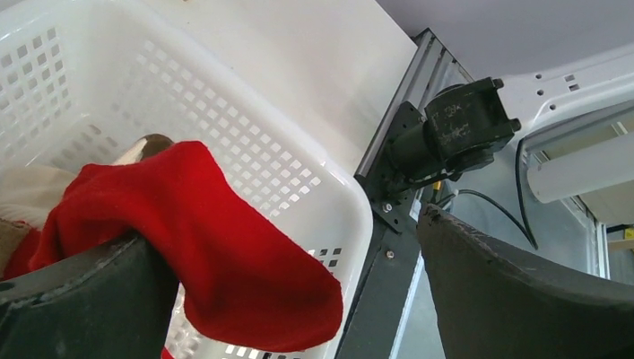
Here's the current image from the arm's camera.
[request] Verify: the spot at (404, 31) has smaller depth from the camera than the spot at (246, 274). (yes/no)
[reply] no
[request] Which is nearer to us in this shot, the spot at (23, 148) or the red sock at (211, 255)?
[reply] the red sock at (211, 255)
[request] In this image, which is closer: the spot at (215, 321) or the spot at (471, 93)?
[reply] the spot at (215, 321)
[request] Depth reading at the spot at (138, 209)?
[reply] about 109 mm
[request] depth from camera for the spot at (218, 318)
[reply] about 120 mm
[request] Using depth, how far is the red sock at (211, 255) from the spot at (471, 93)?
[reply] about 352 mm
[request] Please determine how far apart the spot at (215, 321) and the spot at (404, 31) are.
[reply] about 697 mm
